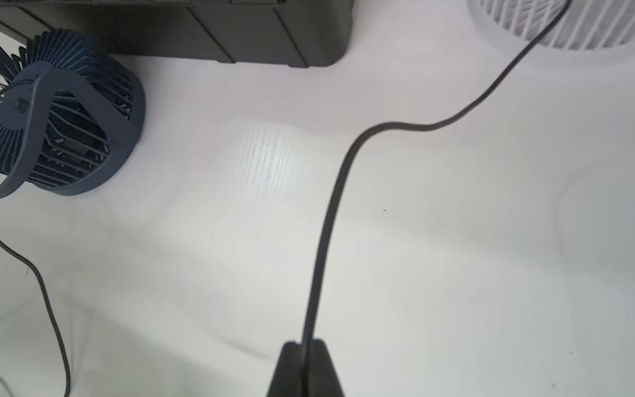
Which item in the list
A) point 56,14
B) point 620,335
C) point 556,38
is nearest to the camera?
point 620,335

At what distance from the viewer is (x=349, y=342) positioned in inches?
9.33

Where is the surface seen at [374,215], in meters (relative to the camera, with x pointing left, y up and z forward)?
(-0.038, -0.010, 0.252)

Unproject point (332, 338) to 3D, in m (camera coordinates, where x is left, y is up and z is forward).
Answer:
(-0.009, -0.082, 0.240)

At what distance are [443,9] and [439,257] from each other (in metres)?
0.179

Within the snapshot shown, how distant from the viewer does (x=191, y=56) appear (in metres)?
0.322

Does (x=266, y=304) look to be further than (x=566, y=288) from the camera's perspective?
Yes

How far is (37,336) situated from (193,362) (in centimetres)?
15.1

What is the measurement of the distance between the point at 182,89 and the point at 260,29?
0.124m

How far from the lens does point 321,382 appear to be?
8.1 centimetres

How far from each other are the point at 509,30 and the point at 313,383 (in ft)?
0.824

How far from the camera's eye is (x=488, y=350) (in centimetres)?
21.8

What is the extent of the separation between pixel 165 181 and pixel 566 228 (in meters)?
0.292

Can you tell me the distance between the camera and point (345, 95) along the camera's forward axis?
28.0 centimetres

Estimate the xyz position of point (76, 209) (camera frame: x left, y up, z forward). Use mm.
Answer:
(224, -9, 323)

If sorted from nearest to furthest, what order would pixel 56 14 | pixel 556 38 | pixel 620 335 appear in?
pixel 620 335 < pixel 556 38 < pixel 56 14

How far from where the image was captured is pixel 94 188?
0.324 metres

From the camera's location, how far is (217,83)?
0.317 m

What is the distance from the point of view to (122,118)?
296 millimetres

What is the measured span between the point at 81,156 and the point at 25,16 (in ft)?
0.443

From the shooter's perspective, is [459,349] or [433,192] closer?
[459,349]

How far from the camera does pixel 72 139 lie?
0.894 feet

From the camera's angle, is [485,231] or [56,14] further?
[56,14]
